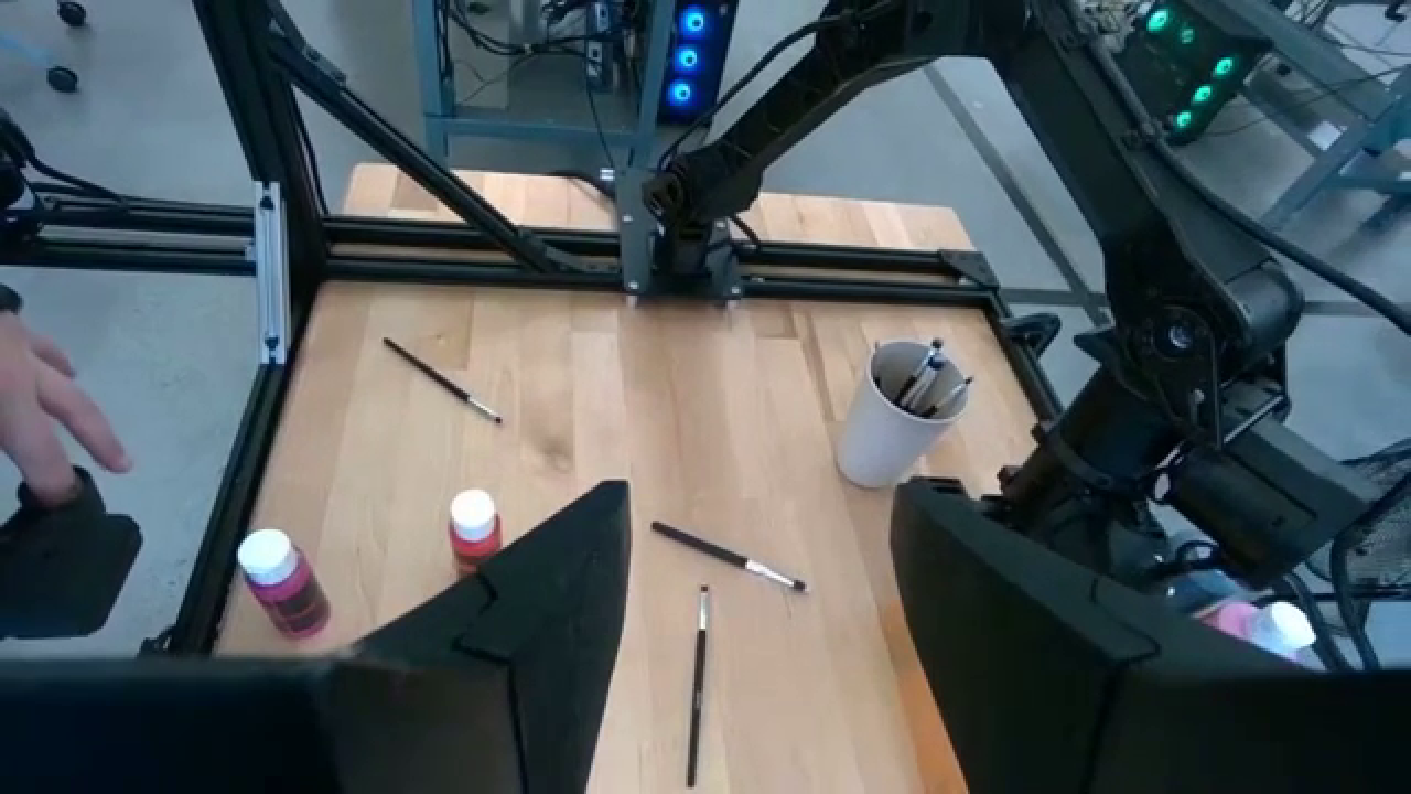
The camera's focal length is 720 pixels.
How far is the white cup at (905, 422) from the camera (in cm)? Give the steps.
Real span ~ 7.0 cm
Endpoints: (856, 394), (935, 439)
Span in pixels = sqrt((935 - 856)**2 + (439 - 394)**2) = 91 px
Depth = focal length * real span / span in pixels = 720 * 7.0 / 91 = 55.4 cm
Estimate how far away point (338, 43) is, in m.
2.37
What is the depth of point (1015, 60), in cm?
38.0
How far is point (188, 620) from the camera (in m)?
0.47
